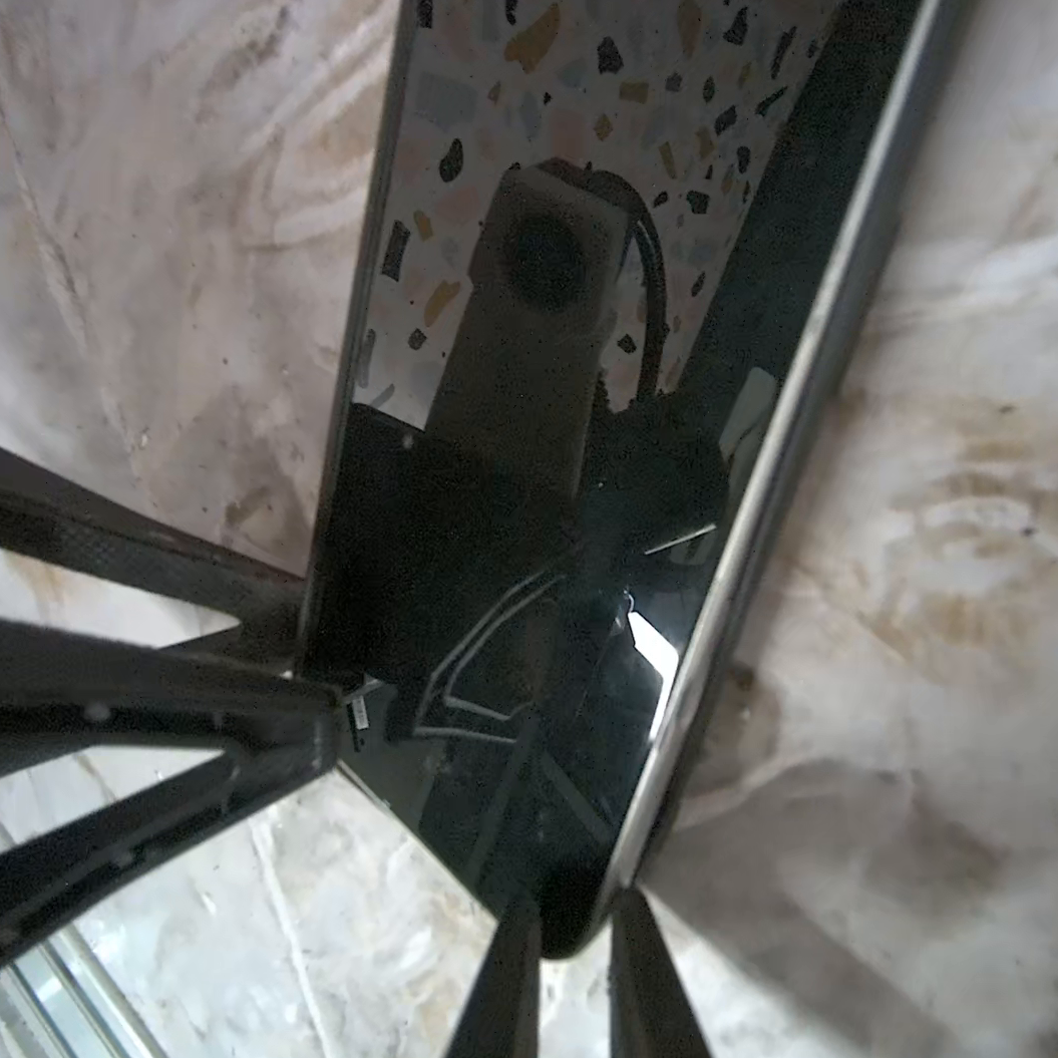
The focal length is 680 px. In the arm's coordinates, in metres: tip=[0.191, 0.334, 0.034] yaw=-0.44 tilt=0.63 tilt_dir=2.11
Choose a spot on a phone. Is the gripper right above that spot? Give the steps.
Phone: pixel (514, 572)
Going straight down, the gripper lands at: (591, 904)
Offset right in the image ≈ -0.013 m
Offset up in the image ≈ 0.046 m
Image right, in the arm's axes = (cos(yaw), sin(yaw)) = (cos(-0.44), sin(-0.44)) = (0.905, -0.426)
Image up, in the arm's axes = (-sin(yaw), cos(yaw)) = (0.426, 0.905)
Move = offset right · image right + offset up · image up = -0.013 · (0.905, -0.426) + 0.046 · (0.426, 0.905) = (0.008, 0.047) m
New position = tip + move = (0.191, 0.334) + (0.008, 0.047) = (0.199, 0.381) m
Length of the move = √(0.008² + 0.047²) = 0.048 m
Lined up (within 0.02 m)? 0.048 ≥ 0.02, so no
